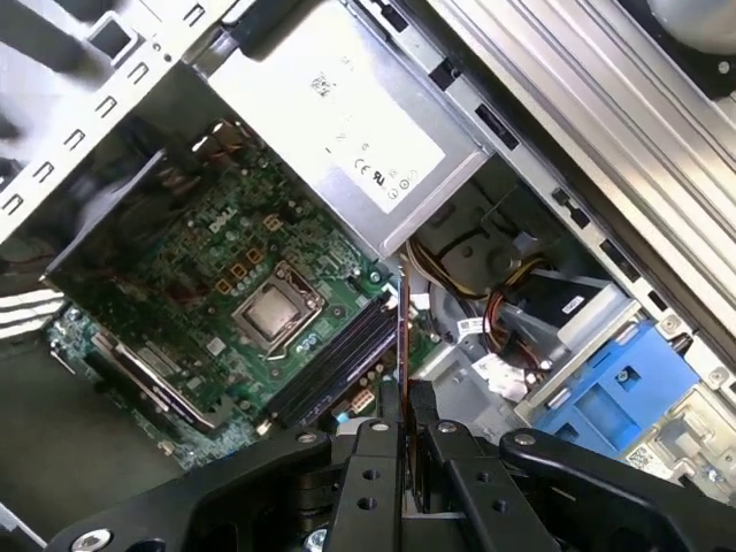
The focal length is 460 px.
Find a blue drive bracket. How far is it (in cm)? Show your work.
Location: (635, 380)
Opposite edges: (584, 366), (646, 430)
Span in pixels = √((646 - 584)² + (430 - 366)²) = 89 px
True span ≈ 4.4 cm
Distance = focal length · true span / span in pixels = 460 · 4.4 / 89 = 22.7 cm
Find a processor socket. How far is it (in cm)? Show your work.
Location: (284, 304)
Opposite edges: (250, 339), (306, 281)
Span in pixels = √((306 - 250)² + (339 - 281)²) = 81 px
True span ≈ 6.8 cm
Distance = focal length · true span / span in pixels = 460 · 6.8 / 81 = 38.6 cm
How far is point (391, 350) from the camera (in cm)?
38.1
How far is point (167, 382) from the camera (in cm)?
31.8
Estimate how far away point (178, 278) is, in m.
0.383
